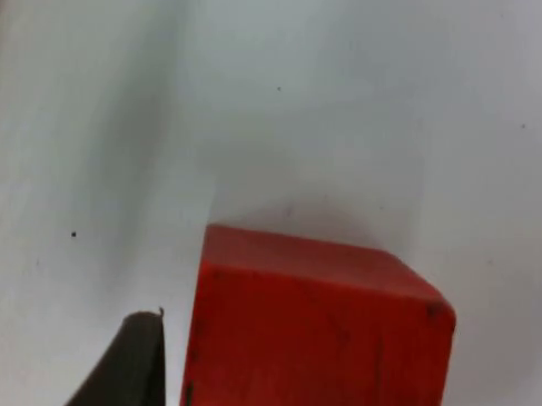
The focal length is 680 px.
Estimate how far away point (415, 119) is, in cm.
17.6
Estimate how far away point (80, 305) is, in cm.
18.3
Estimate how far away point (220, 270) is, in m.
0.131
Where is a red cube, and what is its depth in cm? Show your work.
Location: (317, 336)
Edge pixels: (192, 323), (448, 361)
Size in pixels = sqrt((448 - 192)^2 + (361 - 323)^2) = 259 px
Real size ≈ 4.9 cm
Depth = focal length * real size / size in pixels = 680 * 4.9 / 259 = 12.9 cm
